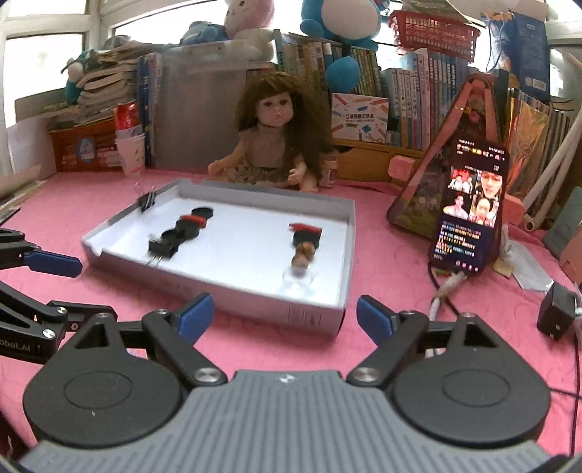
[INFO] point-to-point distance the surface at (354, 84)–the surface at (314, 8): 20.2 cm
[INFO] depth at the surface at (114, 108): 47.6 cm
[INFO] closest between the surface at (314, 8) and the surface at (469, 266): the surface at (469, 266)
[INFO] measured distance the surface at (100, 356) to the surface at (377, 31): 72.7 cm
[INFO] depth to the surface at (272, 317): 22.0 cm
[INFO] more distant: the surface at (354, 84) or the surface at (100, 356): the surface at (354, 84)
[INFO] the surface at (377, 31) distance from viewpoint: 49.3 cm
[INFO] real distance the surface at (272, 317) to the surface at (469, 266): 24.7 cm
